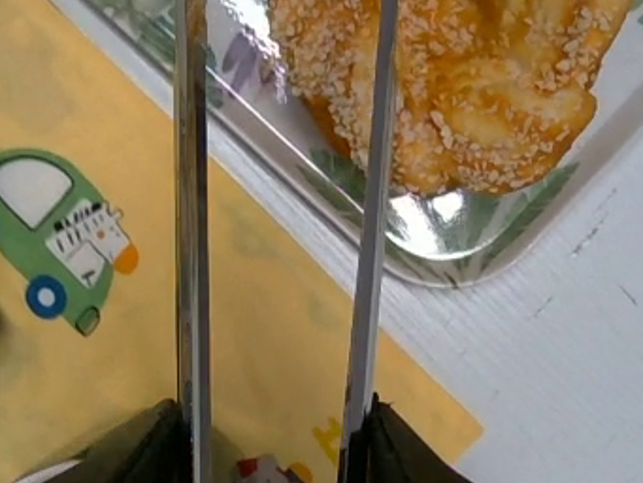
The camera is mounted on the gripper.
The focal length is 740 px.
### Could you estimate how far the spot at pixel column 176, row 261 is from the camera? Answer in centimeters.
approx. 32 centimeters

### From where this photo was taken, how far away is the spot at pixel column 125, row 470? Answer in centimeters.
approx. 10 centimeters

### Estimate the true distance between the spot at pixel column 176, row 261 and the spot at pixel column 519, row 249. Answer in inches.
approx. 6 inches

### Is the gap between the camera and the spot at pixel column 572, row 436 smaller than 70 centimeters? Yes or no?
yes

